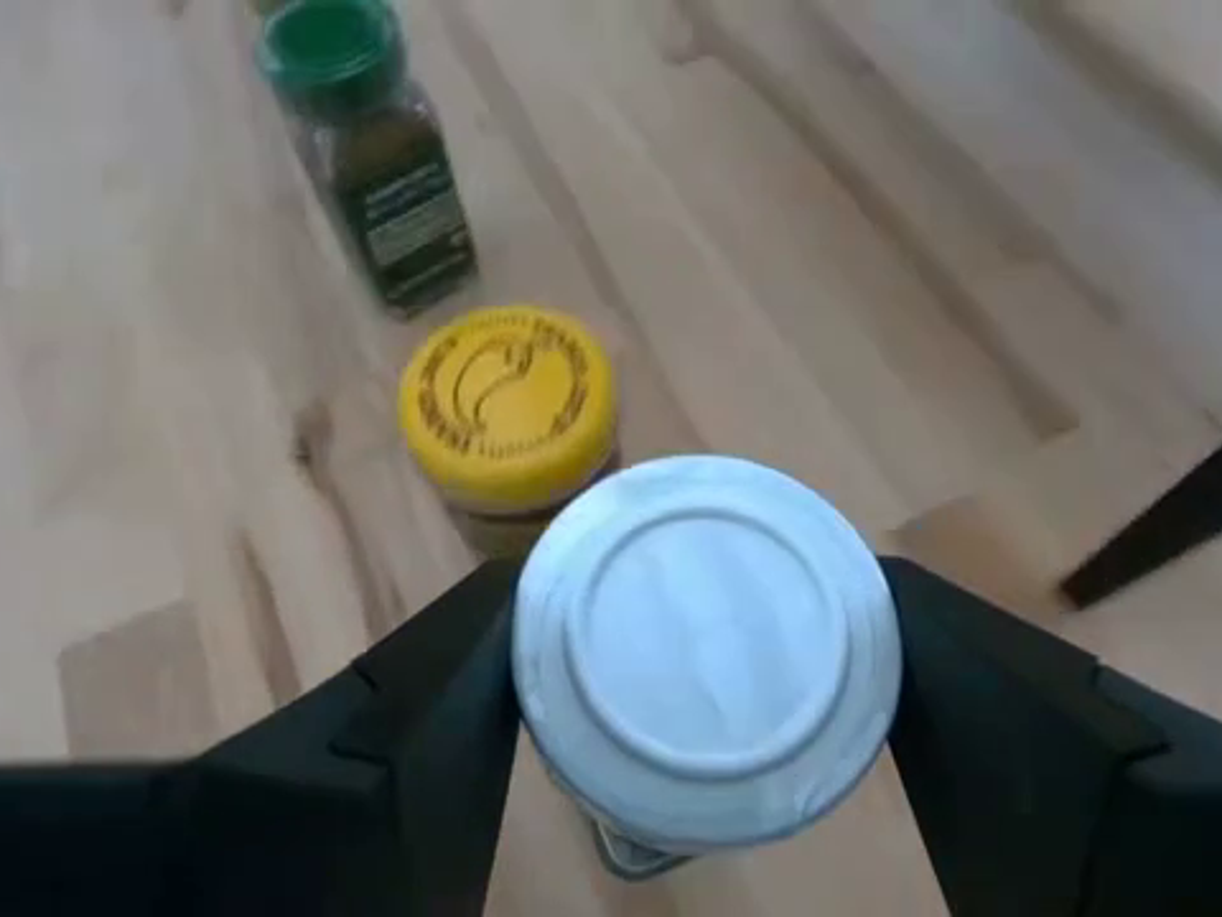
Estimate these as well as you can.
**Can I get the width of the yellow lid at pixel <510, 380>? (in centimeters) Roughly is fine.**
Approximately 5 cm

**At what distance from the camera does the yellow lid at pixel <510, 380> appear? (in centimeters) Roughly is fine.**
Approximately 19 cm

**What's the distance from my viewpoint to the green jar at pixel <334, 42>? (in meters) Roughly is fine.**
Approximately 0.25 m

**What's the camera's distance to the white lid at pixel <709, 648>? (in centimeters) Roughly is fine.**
Approximately 9 cm

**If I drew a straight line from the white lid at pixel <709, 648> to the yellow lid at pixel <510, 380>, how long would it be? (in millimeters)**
Approximately 107 mm

